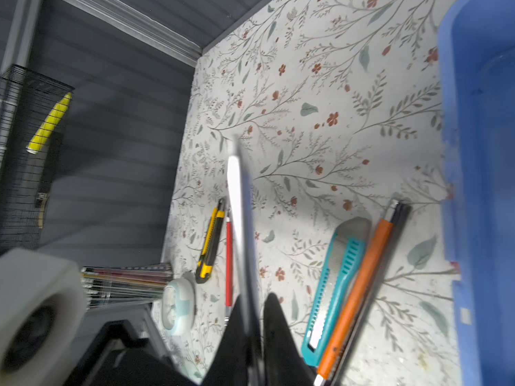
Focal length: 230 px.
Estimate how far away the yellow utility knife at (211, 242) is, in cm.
41.6
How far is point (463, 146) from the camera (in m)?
0.132
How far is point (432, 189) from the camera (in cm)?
19.5
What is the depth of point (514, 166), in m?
0.157
